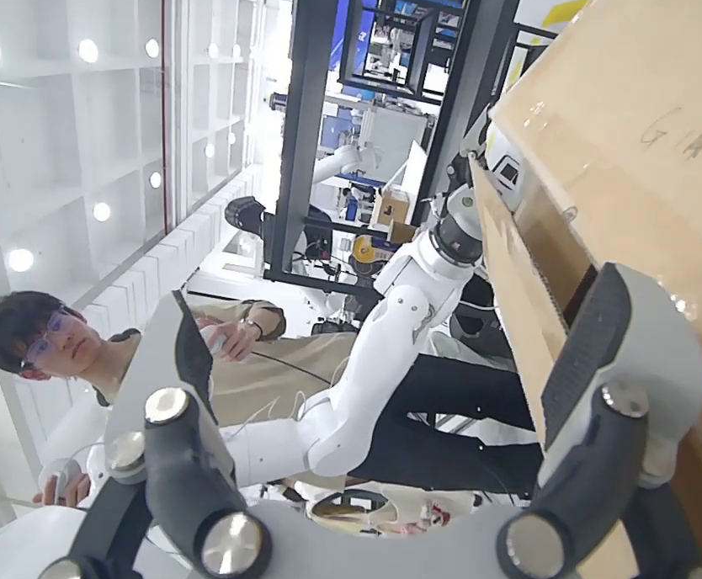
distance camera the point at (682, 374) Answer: Roughly 0.069 m.
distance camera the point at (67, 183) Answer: Roughly 4.033 m.
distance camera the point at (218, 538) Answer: Roughly 0.064 m.
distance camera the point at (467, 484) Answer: Roughly 0.862 m.
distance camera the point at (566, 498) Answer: Roughly 0.062 m.
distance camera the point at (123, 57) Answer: Roughly 4.192 m.
